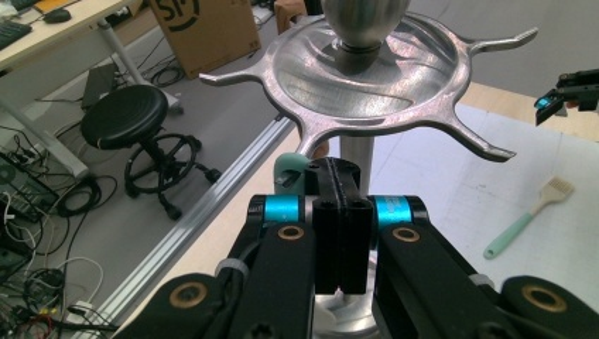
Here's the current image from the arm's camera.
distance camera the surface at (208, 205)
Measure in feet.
4.4 feet
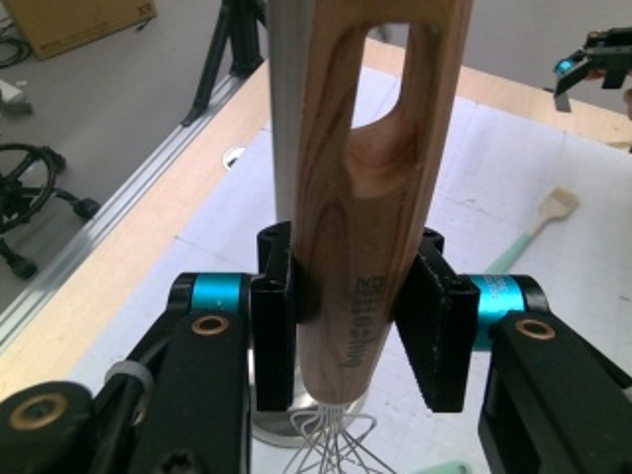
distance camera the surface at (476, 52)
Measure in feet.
5.7 feet
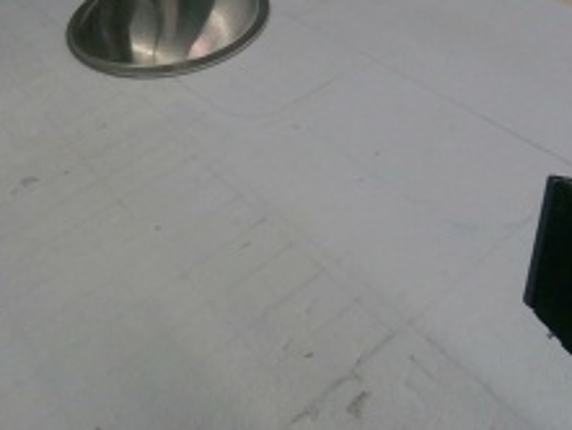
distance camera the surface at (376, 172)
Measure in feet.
0.9 feet
